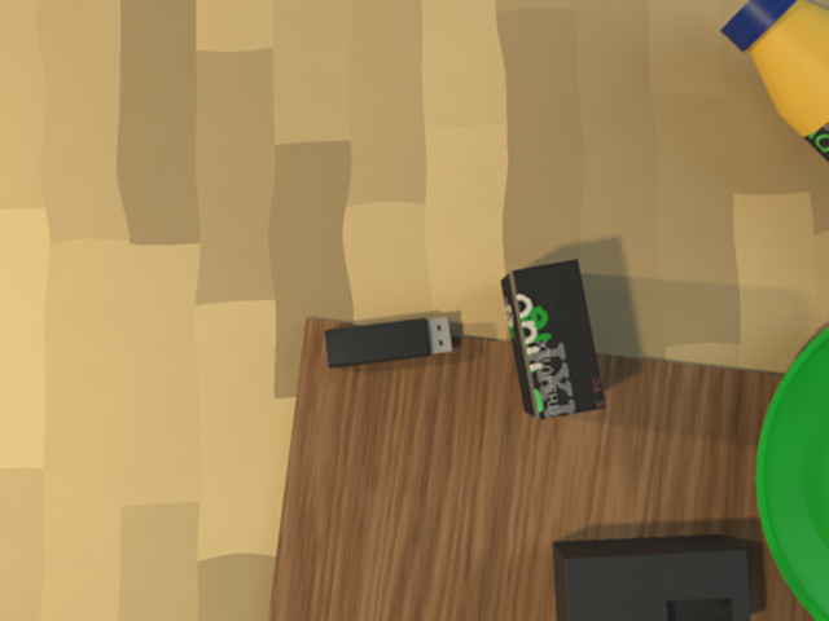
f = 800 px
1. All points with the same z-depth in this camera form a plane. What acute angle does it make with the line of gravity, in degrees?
87°
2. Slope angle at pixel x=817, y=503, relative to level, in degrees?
0°
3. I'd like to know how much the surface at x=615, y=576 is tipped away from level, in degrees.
0°
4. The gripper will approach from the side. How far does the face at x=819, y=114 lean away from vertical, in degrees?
27°
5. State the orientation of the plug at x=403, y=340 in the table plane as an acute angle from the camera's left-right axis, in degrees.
7°
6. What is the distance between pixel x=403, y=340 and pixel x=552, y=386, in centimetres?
7 cm
